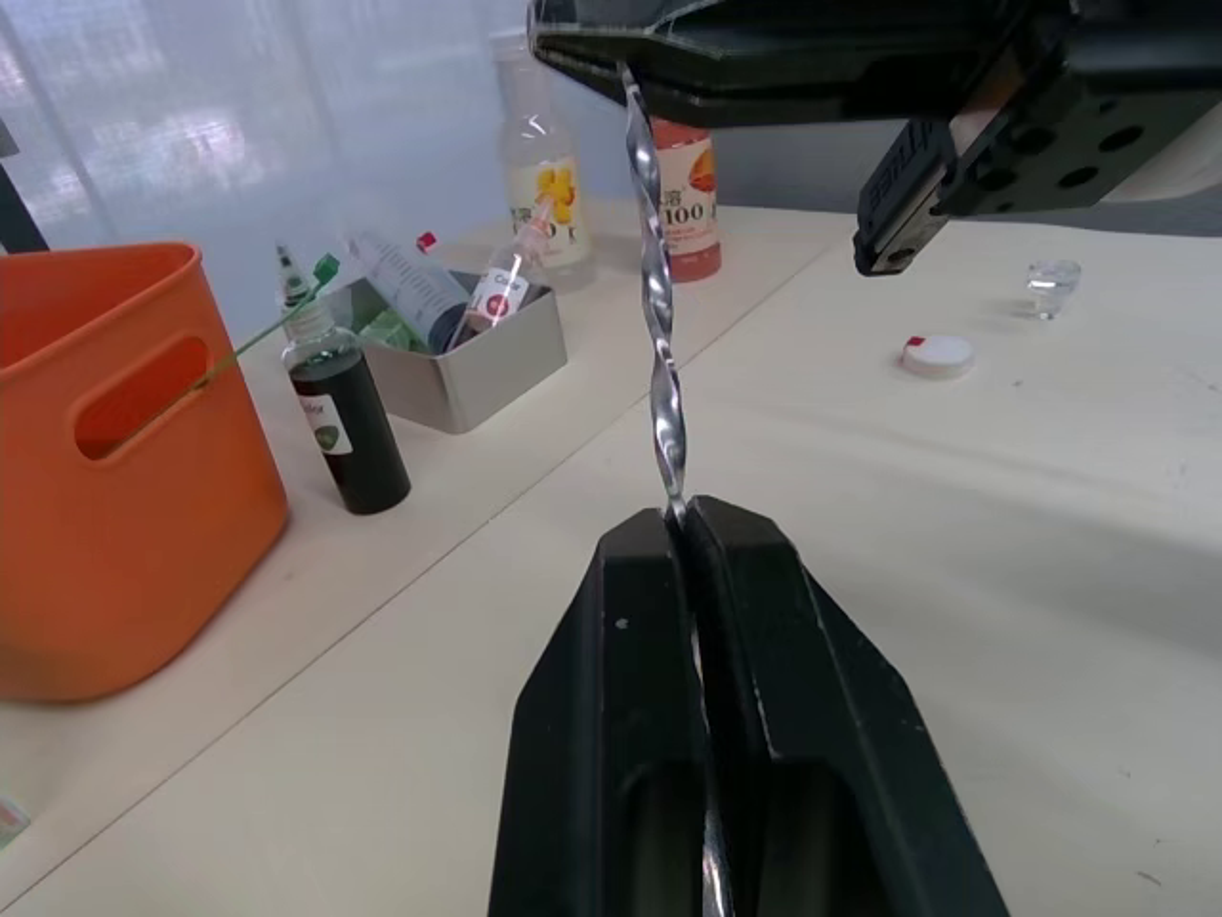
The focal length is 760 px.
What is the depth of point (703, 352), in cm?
50.5
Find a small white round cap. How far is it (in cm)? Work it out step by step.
Location: (938, 354)
Edge pixels: (900, 358), (972, 358)
Apparent span = 972 - 900 = 72 px
True span ≈ 3.9 cm
Distance = focal length * true span / apparent span = 760 * 3.9 / 72 = 41.2 cm
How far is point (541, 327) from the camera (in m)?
0.494
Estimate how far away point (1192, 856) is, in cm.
21.1
